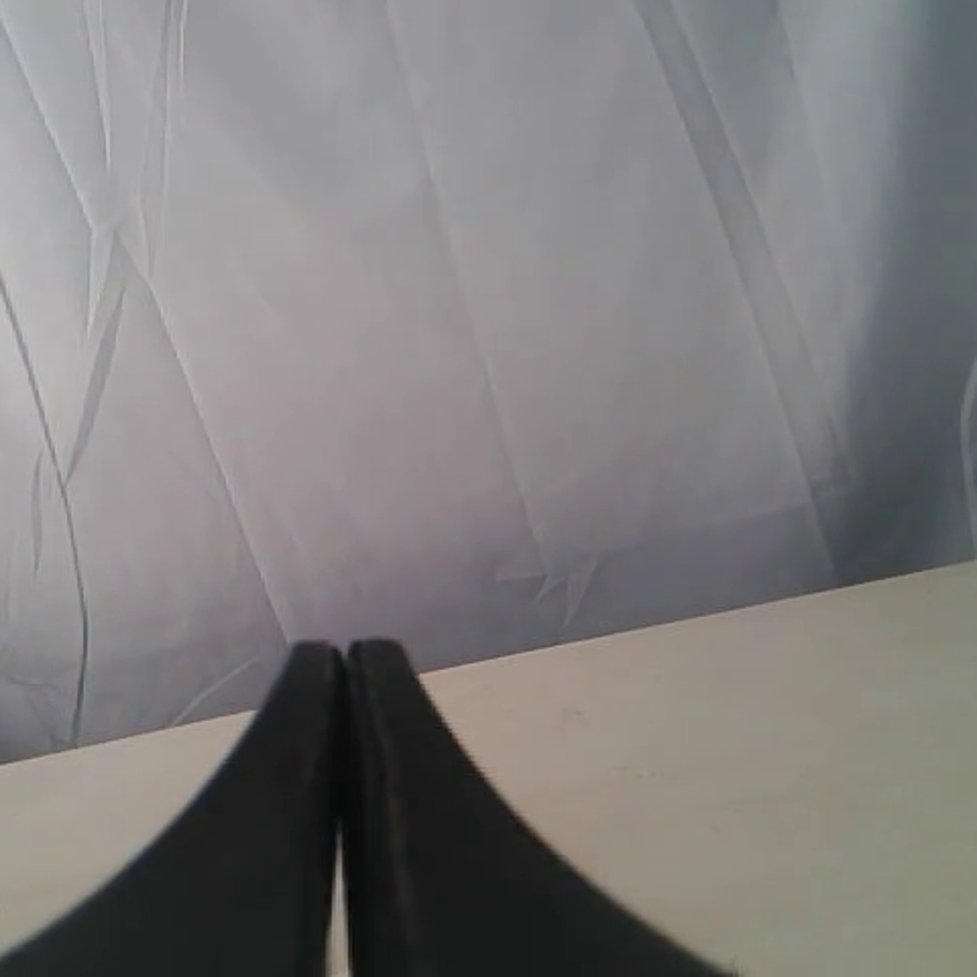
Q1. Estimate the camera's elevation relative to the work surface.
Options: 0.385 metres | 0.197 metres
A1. 0.385 metres

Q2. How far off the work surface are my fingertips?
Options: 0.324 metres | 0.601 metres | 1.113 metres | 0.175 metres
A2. 0.324 metres

